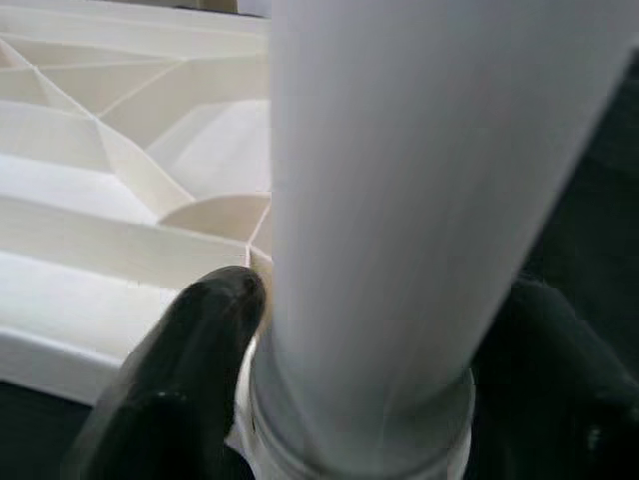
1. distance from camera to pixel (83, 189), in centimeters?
19.2
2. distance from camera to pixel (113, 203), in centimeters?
18.3
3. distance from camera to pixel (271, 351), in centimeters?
7.2
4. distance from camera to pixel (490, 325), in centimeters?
6.9
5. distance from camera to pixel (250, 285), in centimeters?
8.4
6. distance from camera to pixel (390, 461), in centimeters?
6.8
